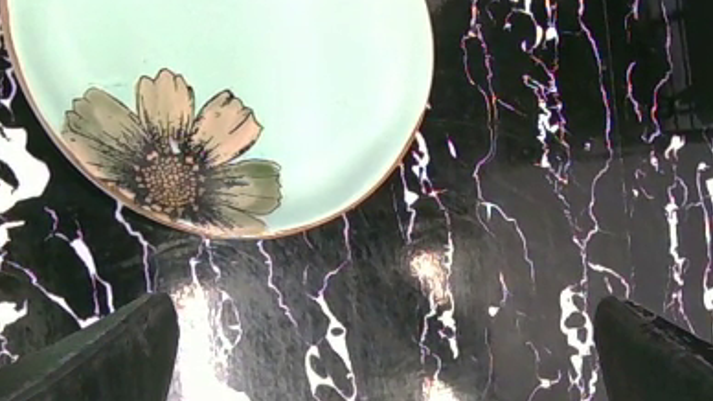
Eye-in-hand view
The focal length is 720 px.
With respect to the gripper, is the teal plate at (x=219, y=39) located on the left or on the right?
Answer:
Left.
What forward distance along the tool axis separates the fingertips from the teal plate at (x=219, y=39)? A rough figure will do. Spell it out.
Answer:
Twenty centimetres.
